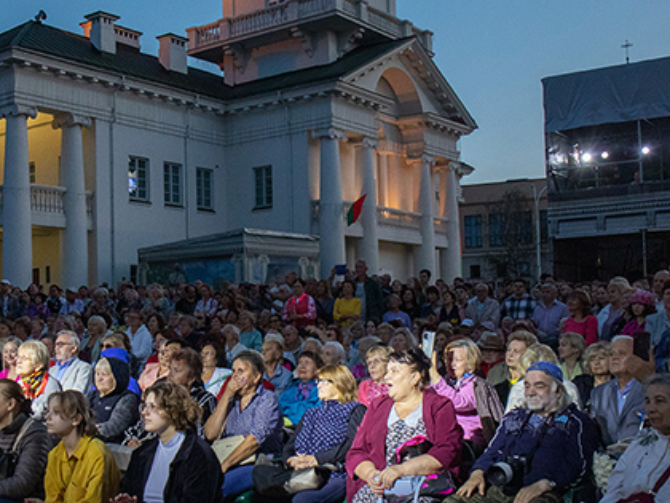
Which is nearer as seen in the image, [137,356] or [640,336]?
[640,336]

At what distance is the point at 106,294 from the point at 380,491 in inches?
626

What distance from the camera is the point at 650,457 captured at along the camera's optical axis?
16.6 ft

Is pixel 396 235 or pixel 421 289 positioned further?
pixel 396 235

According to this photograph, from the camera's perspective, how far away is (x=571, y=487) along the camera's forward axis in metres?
5.69

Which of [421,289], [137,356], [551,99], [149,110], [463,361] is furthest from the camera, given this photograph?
[149,110]

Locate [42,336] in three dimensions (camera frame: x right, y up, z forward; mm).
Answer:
(-4420, -1267, 12695)

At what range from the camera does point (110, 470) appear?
5.65 metres

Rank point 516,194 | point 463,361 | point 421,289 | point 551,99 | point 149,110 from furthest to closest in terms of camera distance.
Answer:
point 516,194, point 149,110, point 551,99, point 421,289, point 463,361

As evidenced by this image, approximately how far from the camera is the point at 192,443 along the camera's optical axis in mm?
5295

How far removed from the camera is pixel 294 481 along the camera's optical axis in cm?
649

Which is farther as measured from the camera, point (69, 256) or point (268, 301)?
point (69, 256)

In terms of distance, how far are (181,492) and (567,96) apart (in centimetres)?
2175

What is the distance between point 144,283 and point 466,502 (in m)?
24.4

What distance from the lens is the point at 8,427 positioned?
20.5ft

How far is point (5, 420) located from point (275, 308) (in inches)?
454

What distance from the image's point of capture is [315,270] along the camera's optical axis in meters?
29.8

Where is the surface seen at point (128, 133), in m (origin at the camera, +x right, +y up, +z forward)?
(-7.16, 4.08, 29.83)

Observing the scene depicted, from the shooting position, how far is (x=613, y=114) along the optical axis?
952 inches

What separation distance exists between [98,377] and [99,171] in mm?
22023

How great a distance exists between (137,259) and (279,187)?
20.6 ft

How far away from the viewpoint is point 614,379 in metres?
6.67

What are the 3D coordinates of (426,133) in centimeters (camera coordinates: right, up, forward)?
(373, 487, 3732)
